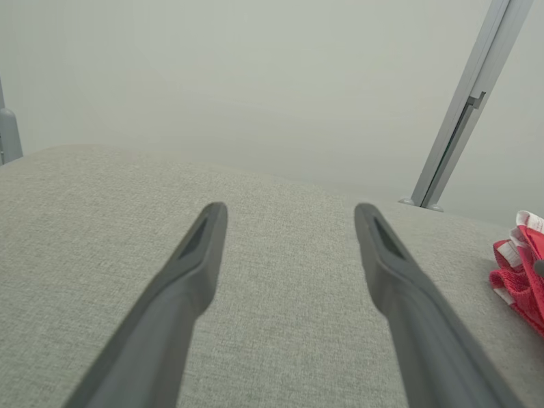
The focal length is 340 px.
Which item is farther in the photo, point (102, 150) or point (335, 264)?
point (102, 150)

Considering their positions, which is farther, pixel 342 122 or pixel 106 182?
pixel 342 122

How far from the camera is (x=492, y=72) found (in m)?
0.606

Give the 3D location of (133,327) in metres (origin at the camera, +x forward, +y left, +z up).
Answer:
(0.067, 0.026, -0.024)

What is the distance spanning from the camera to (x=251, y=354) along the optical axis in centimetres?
22.2

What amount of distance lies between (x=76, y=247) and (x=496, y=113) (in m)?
0.748

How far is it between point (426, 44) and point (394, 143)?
0.672 feet

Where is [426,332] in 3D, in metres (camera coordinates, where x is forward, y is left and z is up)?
(0.064, -0.030, -0.025)

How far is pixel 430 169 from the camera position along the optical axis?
2.366ft

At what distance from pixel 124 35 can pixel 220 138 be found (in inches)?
11.23

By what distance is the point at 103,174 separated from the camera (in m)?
0.403

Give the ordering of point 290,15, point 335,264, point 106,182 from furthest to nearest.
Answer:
point 290,15
point 106,182
point 335,264

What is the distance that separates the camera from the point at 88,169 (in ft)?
1.342

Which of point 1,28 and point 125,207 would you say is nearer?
point 125,207

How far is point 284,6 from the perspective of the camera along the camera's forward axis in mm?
616

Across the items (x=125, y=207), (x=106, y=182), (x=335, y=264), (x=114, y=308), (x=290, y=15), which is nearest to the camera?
(x=114, y=308)

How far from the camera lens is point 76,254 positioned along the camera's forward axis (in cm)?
27.8

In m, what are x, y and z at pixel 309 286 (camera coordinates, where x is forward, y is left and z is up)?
(0.280, -0.031, -0.068)

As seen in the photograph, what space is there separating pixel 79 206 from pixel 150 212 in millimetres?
67

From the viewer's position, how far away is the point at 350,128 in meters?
0.706

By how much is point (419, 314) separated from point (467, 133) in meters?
0.737

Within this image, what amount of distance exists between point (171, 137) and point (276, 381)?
68.3cm

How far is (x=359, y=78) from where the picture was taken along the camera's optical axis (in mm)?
655
